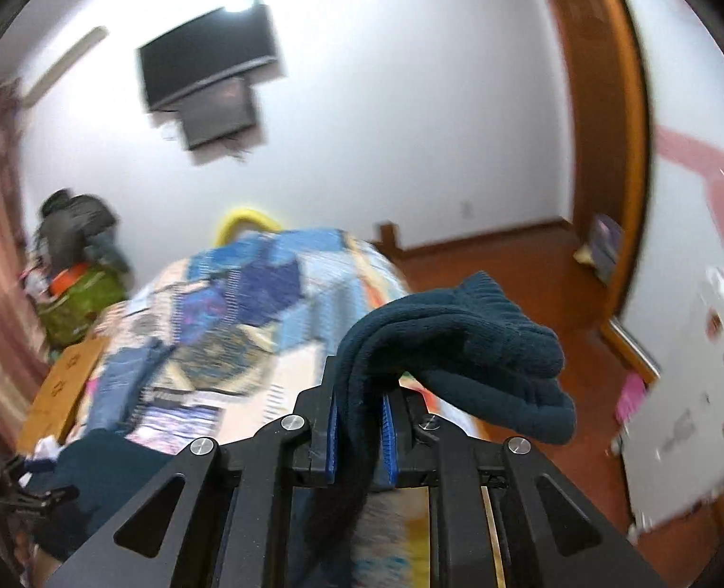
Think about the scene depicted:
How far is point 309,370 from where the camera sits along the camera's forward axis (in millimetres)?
400

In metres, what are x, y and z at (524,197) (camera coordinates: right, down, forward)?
(0.991, -0.587, 1.493)

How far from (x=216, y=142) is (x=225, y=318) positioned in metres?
0.937

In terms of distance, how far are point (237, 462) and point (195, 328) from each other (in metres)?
0.665

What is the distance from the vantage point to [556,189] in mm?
1495

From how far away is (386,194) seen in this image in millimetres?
1368

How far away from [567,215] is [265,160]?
1855 millimetres

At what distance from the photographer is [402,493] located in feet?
0.729

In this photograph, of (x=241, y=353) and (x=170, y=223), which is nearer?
(x=241, y=353)

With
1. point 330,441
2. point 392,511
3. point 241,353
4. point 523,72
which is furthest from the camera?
point 523,72

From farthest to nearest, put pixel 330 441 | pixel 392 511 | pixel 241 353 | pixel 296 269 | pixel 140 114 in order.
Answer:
pixel 140 114 > pixel 296 269 > pixel 241 353 > pixel 392 511 > pixel 330 441

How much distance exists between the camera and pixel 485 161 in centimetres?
134.2

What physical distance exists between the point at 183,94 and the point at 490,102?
148.5cm

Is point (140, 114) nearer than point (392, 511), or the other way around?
point (392, 511)

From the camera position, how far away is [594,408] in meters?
0.672

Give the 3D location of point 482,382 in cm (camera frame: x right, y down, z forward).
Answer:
(4.6, 3.4, 10.0)

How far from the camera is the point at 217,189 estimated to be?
1.183 metres

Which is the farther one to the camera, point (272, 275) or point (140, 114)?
point (140, 114)

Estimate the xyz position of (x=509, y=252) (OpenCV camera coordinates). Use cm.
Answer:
(81.6, -22.5, 144.6)

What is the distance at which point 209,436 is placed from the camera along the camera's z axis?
1.096 ft

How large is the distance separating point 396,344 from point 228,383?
0.413 m

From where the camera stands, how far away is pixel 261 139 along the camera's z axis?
111.1cm

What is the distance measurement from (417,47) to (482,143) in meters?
0.608
